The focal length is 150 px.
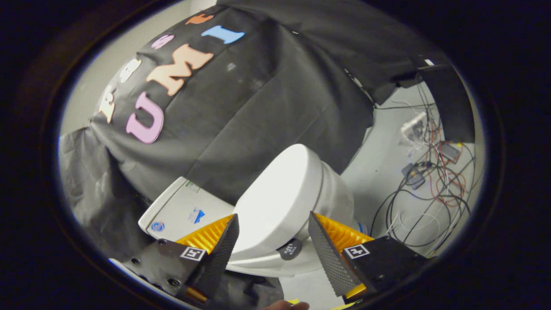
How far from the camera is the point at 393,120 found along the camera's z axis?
0.636 m

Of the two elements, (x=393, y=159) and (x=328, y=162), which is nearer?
(x=393, y=159)

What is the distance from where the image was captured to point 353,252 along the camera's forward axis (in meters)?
0.058

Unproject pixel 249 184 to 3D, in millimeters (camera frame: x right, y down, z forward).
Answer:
(-143, 184, 764)

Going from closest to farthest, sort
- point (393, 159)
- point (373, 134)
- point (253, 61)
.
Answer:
point (393, 159) < point (253, 61) < point (373, 134)

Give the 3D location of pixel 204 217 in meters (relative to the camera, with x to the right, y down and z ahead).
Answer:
(-0.267, 0.265, 0.453)

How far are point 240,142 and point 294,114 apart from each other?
1.058ft

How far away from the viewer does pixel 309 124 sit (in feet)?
2.455

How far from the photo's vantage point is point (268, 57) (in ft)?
2.136

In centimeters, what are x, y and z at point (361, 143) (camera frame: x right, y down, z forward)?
(51.8, -8.2, 77.5)

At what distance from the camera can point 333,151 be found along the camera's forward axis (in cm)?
76.8

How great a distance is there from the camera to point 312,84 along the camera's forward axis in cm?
71.3

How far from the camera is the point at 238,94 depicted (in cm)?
67.5

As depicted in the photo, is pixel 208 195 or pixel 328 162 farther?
pixel 328 162

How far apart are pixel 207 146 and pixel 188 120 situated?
7.97 inches

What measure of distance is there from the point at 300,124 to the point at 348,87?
0.445m

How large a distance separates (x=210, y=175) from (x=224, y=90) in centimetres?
51.7

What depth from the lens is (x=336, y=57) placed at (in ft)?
2.290

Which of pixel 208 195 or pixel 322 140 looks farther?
pixel 322 140

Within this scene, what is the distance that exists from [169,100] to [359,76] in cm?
119.5

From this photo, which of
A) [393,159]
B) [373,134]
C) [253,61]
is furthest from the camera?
[373,134]

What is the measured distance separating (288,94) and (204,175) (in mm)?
672

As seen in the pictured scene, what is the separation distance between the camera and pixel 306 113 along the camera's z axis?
738 mm
